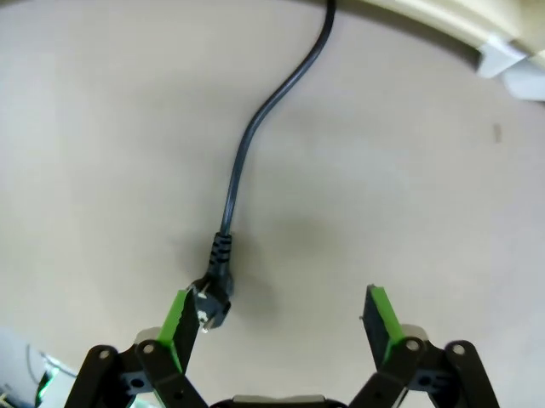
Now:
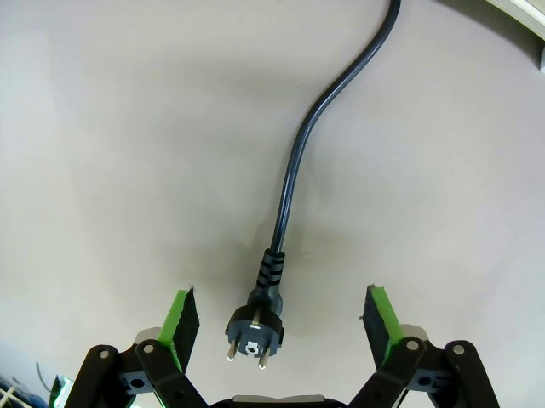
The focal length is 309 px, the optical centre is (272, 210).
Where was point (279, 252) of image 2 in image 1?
[227, 234]
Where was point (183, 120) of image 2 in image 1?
[155, 125]
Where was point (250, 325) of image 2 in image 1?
[199, 294]
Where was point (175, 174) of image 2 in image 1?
[147, 169]
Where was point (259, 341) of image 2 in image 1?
[207, 310]
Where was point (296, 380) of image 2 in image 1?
[251, 364]
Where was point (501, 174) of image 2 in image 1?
[437, 172]
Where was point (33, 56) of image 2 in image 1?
[40, 69]
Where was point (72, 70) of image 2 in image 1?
[71, 83]
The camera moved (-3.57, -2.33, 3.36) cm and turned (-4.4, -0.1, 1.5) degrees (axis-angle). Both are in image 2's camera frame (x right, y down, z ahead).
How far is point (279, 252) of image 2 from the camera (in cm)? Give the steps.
Match in image 1: (227, 234)
Lens distortion: small
Without the rotation = (227, 234) rotated by (4.4, 0.1, -1.5) degrees = (228, 211)
Disparity in x = 228 - 279 = -51 px
Pixels from centre = 228 - 272 = -44 px
Depth = (focal length · move right - pixels from centre · move ahead) / disparity = (309 · (-3.57) - (-44) · 3.36) / (-51) = (-1103.13 - (-147.84)) / (-51) = -955.29 / (-51) = 18.7 cm
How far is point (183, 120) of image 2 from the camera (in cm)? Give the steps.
Match in image 1: (155, 125)
Lens distortion: too large to triangulate
Estimated depth ≈ 17.4 cm
